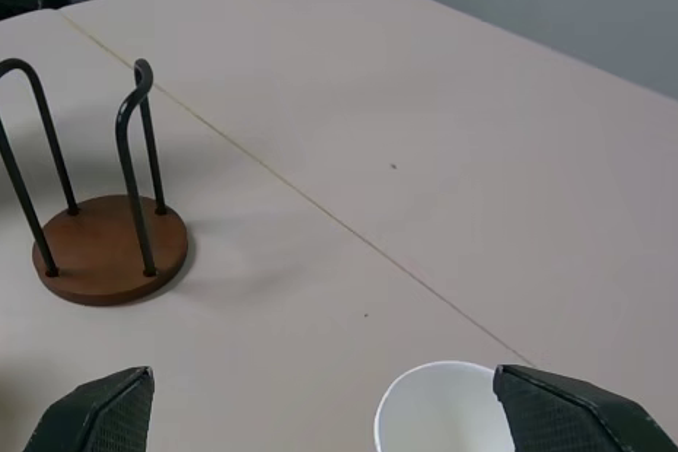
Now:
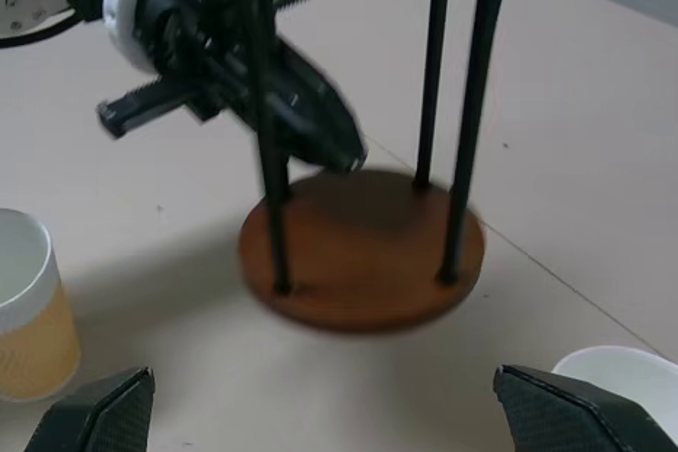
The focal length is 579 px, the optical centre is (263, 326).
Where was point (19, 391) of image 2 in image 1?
out of view
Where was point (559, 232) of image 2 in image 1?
[442, 248]
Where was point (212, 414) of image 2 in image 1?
hidden
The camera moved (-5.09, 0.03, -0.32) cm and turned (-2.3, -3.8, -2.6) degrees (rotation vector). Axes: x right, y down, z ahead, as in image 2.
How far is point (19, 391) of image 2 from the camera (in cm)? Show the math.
Match in image 1: out of view, so can't triangulate
Estimated depth: about 31.0 cm
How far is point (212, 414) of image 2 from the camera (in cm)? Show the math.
Match in image 1: hidden, so can't triangulate
Estimated depth: about 31.3 cm
